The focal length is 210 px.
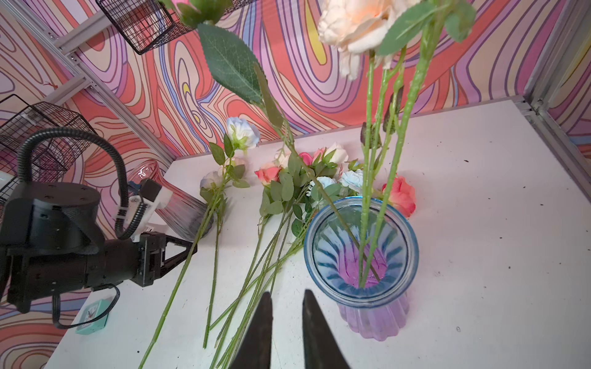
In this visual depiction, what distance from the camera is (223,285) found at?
1.533 feet

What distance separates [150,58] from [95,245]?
1.968 ft

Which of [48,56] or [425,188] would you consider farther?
[48,56]

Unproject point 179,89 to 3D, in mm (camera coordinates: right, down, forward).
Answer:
(-346, -295, 689)

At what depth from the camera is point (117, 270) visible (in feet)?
0.911

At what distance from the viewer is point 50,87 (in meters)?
0.622

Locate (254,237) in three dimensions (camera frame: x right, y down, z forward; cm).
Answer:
(-7.1, 12.4, 51.2)

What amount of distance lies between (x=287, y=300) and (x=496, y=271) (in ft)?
1.102

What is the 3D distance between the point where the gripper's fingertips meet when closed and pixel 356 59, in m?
0.156

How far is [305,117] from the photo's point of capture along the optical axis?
2.174 feet

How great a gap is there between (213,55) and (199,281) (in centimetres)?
48.2

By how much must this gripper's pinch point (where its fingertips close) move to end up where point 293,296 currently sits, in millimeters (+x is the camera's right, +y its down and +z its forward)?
(20, 153, 302)

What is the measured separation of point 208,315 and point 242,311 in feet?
0.259

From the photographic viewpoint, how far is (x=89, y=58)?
2.159 feet

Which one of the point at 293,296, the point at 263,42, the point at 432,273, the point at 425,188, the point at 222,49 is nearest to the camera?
the point at 222,49

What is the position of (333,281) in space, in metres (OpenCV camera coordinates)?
(0.047, 0.086, 0.194)

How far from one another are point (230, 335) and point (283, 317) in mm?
111

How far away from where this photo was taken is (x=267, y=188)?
55.7 cm

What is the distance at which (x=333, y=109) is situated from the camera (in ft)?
2.046

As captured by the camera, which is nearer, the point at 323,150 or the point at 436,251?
the point at 436,251

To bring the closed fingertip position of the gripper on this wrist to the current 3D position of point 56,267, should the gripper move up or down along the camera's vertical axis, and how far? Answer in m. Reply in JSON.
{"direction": "down", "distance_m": 0.039}

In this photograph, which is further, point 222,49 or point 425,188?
point 425,188

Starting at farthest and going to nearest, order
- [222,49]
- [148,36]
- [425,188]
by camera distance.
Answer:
1. [148,36]
2. [425,188]
3. [222,49]

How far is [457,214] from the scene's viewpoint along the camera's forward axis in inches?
14.75

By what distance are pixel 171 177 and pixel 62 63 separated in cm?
45.3

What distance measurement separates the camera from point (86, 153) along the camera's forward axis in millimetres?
687

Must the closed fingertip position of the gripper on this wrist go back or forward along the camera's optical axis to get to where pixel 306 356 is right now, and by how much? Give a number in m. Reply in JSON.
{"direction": "back", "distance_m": 0.020}
